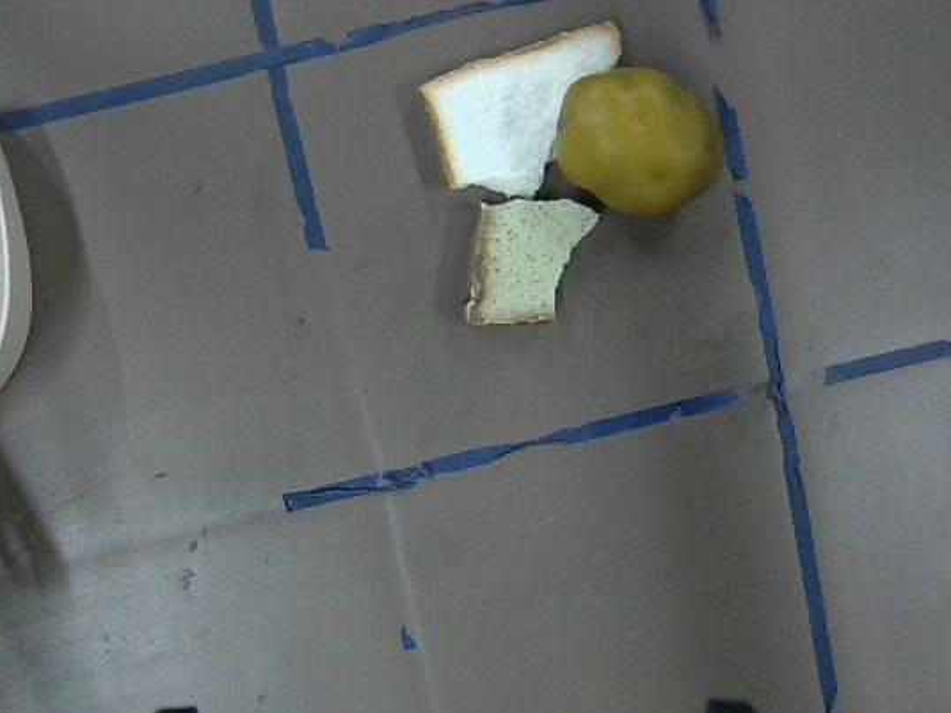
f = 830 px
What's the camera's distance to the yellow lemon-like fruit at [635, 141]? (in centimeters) 40.5 cm or so.
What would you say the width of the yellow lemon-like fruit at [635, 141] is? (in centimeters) The yellow lemon-like fruit at [635, 141]: about 8.6 cm.
